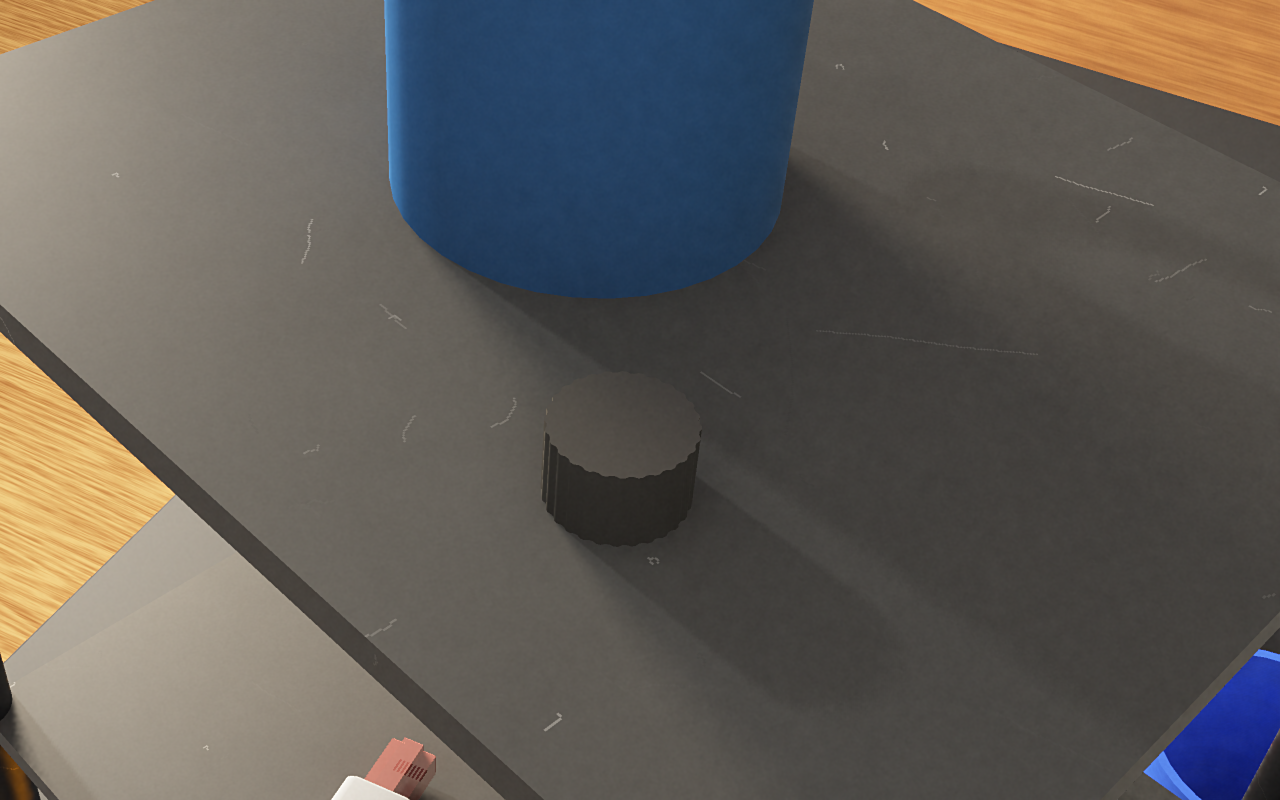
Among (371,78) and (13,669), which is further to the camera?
(13,669)

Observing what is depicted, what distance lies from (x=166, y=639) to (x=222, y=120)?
0.17m

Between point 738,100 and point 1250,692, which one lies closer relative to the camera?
point 738,100

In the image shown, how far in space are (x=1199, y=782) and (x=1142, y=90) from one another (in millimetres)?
549

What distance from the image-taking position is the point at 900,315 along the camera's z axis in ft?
0.93

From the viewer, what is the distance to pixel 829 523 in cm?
24.5

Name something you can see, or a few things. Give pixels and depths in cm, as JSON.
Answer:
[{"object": "cap", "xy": [619, 458], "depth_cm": 23.2}]

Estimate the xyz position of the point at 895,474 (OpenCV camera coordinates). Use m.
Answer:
(0.038, 0.011, 0.253)

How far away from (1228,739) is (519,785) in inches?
16.39

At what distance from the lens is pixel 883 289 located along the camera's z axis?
28.7cm

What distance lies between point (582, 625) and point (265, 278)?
0.292 feet

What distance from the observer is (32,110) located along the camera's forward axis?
30.8cm

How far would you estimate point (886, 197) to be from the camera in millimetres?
308

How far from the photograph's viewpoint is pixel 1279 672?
0.54 metres

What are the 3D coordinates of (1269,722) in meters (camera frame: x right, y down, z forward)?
(0.206, 0.106, 0.552)

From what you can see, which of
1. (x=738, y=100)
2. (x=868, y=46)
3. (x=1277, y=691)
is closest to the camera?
(x=738, y=100)

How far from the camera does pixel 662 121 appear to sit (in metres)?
0.26

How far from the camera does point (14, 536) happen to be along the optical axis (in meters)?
1.88
